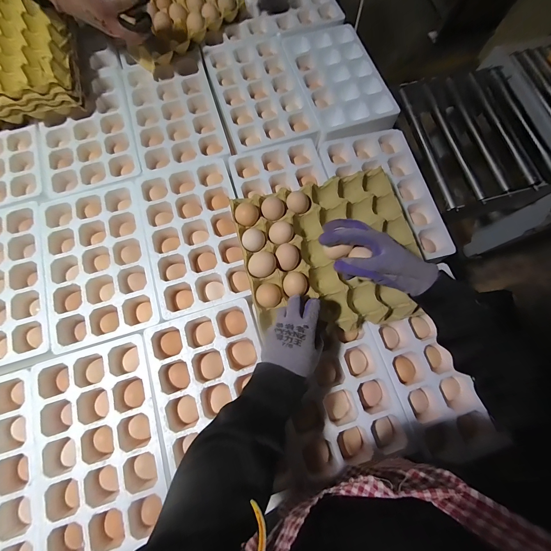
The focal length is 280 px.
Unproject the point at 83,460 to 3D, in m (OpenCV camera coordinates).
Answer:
(-0.293, 0.281, 0.421)

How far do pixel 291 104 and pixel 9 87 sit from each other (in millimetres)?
561

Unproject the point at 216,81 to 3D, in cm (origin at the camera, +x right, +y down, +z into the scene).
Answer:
(-13.9, -46.0, 65.6)

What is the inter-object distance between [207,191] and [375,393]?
493 millimetres

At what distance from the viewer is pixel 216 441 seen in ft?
0.932

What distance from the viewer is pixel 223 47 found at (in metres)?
0.675

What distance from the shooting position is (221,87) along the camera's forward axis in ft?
2.149

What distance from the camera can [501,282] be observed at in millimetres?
1489

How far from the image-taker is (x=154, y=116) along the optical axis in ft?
2.024

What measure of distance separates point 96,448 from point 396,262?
530 mm

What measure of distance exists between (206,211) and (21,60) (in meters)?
0.470

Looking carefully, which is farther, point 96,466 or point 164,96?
point 164,96

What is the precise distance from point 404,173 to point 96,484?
791 millimetres

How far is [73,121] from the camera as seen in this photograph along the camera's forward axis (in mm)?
603

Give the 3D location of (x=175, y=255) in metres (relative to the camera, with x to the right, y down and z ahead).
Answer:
(-0.192, -0.038, 0.532)

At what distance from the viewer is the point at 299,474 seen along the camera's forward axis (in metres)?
0.415

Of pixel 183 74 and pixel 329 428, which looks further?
pixel 183 74

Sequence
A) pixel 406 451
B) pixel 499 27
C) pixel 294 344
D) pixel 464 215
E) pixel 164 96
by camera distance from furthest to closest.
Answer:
pixel 499 27
pixel 464 215
pixel 164 96
pixel 406 451
pixel 294 344

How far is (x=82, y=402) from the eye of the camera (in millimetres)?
449

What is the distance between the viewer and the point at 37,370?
460mm

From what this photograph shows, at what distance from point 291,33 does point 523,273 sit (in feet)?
5.226

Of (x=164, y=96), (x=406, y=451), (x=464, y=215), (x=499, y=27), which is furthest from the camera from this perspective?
(x=499, y=27)

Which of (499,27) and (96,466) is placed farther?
(499,27)
